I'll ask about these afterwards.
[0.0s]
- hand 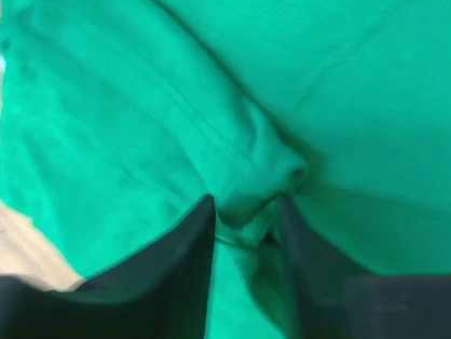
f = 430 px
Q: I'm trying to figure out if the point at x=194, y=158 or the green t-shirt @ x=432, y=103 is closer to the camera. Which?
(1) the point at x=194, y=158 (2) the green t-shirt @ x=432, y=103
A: (2)
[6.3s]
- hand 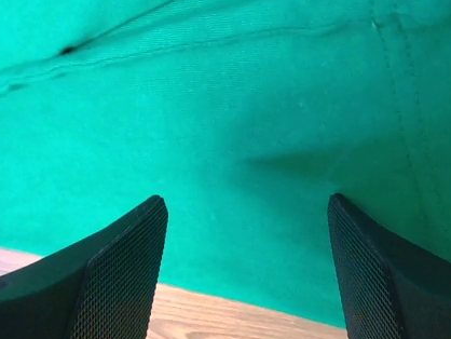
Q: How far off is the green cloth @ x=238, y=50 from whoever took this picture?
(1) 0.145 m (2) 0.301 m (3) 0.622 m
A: (1)
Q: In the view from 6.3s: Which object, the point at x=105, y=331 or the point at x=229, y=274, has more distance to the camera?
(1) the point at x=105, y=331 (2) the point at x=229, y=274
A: (2)
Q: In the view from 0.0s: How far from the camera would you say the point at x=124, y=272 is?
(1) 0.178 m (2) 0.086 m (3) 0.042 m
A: (2)
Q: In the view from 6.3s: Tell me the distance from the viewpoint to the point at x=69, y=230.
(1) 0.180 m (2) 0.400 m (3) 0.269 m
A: (3)
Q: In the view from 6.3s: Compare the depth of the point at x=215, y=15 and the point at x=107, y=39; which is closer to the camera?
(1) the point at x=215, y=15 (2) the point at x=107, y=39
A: (1)
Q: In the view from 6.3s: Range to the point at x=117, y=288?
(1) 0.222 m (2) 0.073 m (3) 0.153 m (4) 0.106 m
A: (4)
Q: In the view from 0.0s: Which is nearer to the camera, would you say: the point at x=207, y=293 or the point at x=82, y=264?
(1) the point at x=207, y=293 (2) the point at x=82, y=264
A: (1)
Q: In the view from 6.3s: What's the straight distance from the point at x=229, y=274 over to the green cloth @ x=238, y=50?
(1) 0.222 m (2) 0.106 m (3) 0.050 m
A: (2)
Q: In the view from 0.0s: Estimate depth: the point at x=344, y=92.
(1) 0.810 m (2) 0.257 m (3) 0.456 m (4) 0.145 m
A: (4)
